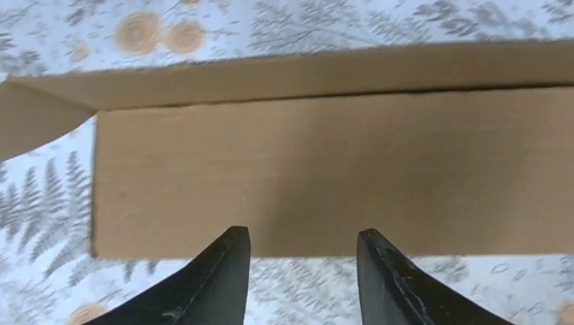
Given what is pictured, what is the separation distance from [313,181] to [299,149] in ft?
0.043

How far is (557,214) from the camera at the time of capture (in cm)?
17.8

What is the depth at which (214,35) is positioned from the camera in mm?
426

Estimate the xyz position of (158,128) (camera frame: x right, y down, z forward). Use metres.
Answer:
(-0.050, -0.013, 0.204)

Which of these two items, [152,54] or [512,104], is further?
[152,54]

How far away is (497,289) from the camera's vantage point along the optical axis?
347 mm

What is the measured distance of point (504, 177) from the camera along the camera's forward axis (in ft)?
0.598

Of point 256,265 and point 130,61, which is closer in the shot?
point 256,265

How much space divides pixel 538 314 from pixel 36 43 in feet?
1.464

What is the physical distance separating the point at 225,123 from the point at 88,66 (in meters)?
0.282

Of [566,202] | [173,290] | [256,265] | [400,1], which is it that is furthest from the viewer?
[400,1]

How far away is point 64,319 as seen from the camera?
0.390 metres

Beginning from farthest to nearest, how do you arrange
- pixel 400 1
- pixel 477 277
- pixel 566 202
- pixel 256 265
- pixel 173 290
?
1. pixel 400 1
2. pixel 256 265
3. pixel 477 277
4. pixel 566 202
5. pixel 173 290

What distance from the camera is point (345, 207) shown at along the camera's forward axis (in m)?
0.191

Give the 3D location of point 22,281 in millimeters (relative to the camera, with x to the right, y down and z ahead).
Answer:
(-203, 91, 402)

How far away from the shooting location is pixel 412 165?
188mm

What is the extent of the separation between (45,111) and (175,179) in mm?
53

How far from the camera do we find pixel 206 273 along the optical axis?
104 millimetres

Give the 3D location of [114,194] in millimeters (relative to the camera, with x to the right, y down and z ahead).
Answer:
(-67, 12, 204)

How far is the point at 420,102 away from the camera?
18.9cm

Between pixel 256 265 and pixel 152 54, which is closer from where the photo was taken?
pixel 256 265

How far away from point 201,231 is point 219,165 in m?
0.026

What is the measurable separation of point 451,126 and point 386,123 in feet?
0.077
